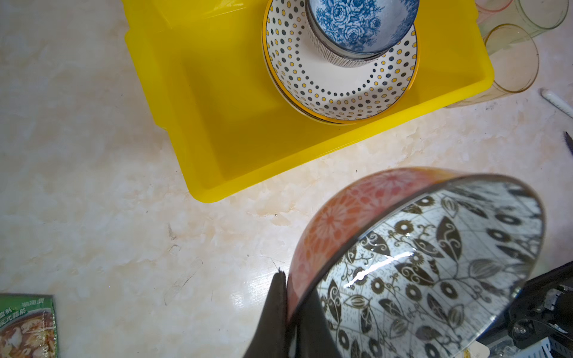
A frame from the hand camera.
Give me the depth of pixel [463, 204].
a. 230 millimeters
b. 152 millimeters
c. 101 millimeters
c. 101 millimeters
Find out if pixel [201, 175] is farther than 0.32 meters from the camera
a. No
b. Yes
a. No
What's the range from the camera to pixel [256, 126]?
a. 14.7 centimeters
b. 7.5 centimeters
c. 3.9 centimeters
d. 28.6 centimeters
d. 28.6 centimeters
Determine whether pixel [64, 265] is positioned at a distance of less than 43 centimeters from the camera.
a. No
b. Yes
b. Yes
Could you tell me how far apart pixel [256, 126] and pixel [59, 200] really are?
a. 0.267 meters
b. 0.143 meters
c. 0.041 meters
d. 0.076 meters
a. 0.267 meters
